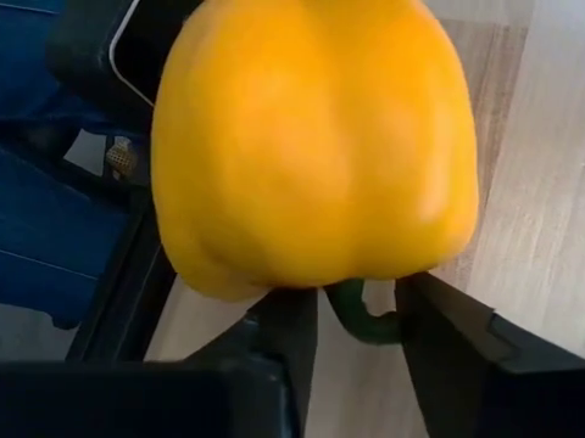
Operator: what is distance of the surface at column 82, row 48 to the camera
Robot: It's about 11.4 cm away.
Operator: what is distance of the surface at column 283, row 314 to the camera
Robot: It's about 7.3 cm away.
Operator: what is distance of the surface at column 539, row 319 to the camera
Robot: It's about 11.0 cm away.
